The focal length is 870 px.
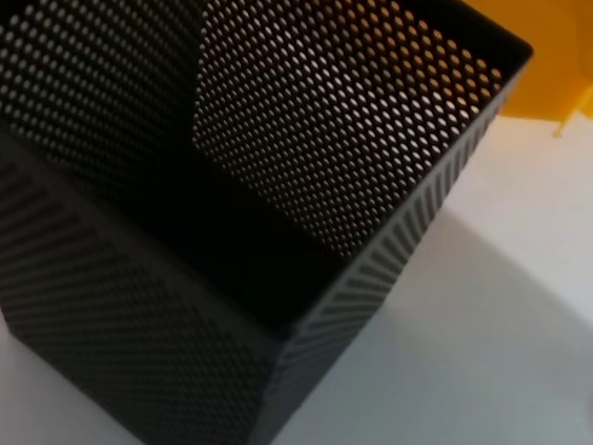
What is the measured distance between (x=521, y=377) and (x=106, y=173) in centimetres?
12.2

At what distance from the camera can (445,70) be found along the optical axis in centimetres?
16.2

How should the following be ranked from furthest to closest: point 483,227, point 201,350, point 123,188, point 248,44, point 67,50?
point 483,227 → point 123,188 → point 248,44 → point 67,50 → point 201,350

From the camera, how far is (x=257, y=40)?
19.2cm

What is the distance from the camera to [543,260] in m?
0.25

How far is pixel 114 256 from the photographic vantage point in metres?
0.13

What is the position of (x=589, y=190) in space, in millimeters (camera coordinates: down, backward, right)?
(-10, -268, 91)

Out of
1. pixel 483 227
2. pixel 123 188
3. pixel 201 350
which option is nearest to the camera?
pixel 201 350

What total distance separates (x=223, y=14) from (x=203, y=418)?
3.47 inches

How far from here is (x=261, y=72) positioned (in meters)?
0.20

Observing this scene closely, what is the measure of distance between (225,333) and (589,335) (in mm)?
151

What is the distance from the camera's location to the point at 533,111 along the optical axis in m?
0.24

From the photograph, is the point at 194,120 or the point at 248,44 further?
the point at 194,120

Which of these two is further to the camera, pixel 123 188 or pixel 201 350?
pixel 123 188

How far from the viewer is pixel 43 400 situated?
0.706ft

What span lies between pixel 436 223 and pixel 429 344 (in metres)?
0.04

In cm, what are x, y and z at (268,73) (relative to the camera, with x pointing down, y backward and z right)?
(-3.4, -19.8, -0.6)

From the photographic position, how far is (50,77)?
0.535 feet

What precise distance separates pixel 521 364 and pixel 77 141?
131 millimetres

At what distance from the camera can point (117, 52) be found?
6.96 inches

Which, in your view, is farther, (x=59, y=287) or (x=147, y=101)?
(x=147, y=101)

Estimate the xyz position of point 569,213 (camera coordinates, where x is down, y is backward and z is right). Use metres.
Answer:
(-0.003, -0.263, 0.083)
